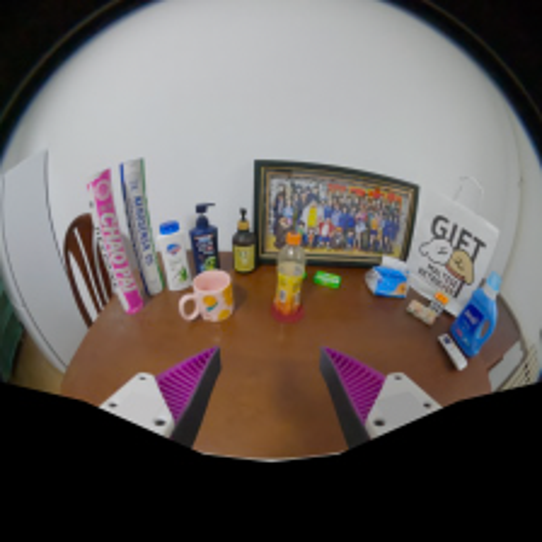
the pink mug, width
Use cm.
11.4 centimetres
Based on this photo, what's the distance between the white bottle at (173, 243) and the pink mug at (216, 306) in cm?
21.1 centimetres
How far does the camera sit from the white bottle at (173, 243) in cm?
52.0 centimetres
